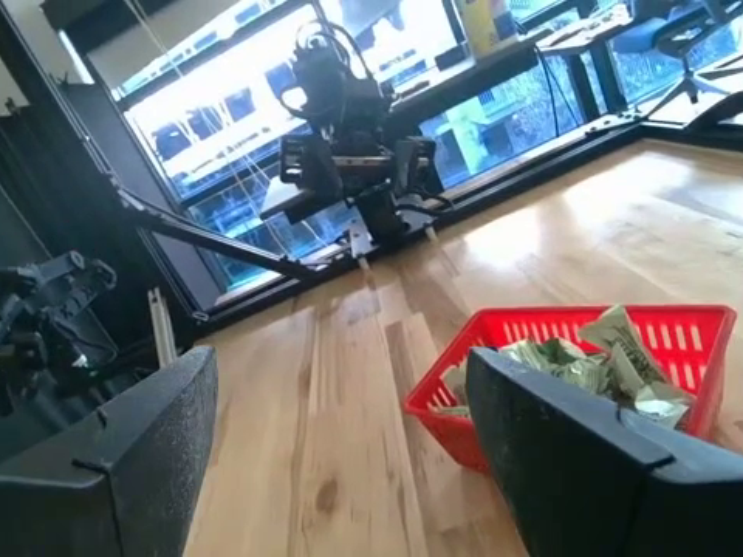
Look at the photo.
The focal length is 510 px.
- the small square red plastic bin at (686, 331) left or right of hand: Right
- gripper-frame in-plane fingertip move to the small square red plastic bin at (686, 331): Right 0.202 m / down 0.068 m
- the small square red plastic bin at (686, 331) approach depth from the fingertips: 0.153 m
